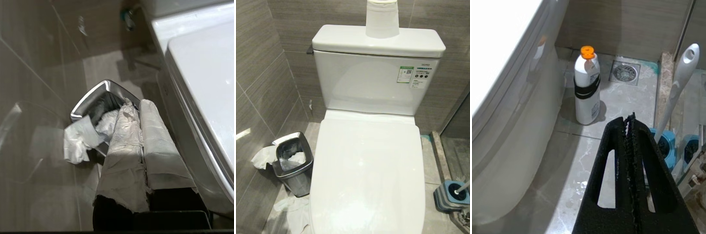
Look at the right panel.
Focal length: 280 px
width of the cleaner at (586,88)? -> roughly 6.8 centimetres
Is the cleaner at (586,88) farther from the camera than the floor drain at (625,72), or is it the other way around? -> the floor drain
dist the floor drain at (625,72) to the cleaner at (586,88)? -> roughly 30.4 centimetres
